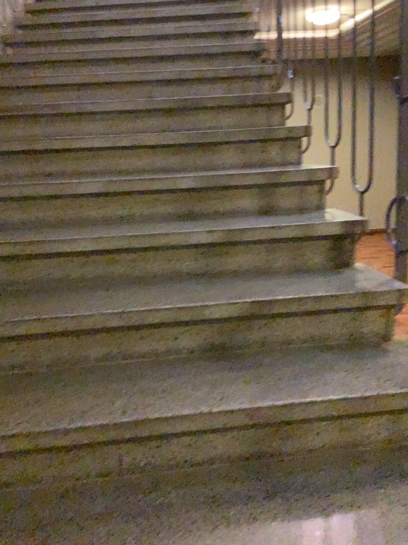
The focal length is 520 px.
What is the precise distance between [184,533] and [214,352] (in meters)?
0.55

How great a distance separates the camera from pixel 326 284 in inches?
63.6

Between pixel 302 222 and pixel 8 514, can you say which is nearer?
pixel 8 514

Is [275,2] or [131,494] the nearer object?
[131,494]

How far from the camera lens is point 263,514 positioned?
1.11 meters

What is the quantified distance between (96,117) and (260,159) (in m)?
0.81

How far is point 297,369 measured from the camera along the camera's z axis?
142 centimetres

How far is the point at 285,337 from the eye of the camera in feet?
5.13

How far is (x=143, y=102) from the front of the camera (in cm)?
252

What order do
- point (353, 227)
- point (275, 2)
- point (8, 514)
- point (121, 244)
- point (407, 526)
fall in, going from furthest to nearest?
1. point (275, 2)
2. point (353, 227)
3. point (121, 244)
4. point (8, 514)
5. point (407, 526)

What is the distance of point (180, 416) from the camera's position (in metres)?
1.24

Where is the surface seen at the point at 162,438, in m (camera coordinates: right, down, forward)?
(-0.10, 0.40, 1.28)

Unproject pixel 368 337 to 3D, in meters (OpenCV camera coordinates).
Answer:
(0.49, 0.20, 1.57)

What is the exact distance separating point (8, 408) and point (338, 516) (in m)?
0.79

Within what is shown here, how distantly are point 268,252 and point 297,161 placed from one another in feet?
2.09

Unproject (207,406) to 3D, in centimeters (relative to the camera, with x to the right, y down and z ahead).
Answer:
(1, 32, 125)

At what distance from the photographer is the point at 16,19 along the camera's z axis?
3548 millimetres

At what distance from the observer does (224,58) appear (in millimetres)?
2905

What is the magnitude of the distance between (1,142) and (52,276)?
870 millimetres

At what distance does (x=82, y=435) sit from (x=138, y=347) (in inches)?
13.9

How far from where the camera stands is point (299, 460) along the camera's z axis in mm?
1285

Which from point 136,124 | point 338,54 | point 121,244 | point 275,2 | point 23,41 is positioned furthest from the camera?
point 23,41

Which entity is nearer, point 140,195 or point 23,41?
point 140,195
